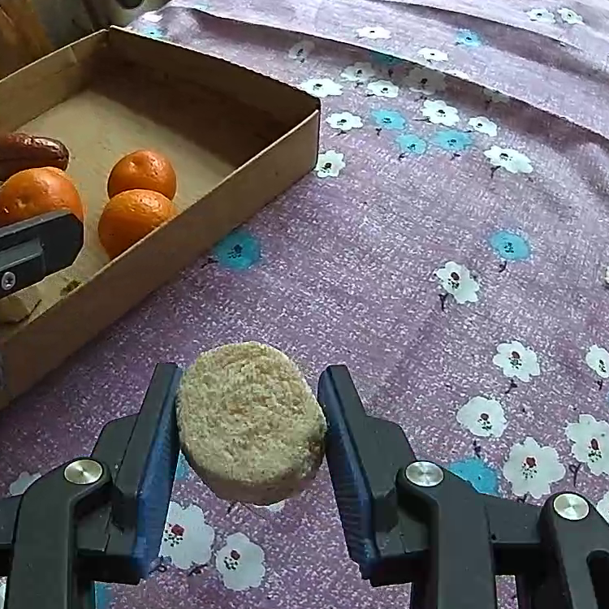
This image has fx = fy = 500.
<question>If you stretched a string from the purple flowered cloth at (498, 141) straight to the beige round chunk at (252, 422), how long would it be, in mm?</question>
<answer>239</answer>
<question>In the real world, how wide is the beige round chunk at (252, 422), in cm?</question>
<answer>2.9</answer>
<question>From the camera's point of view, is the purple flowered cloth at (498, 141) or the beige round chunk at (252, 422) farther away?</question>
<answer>purple flowered cloth</answer>
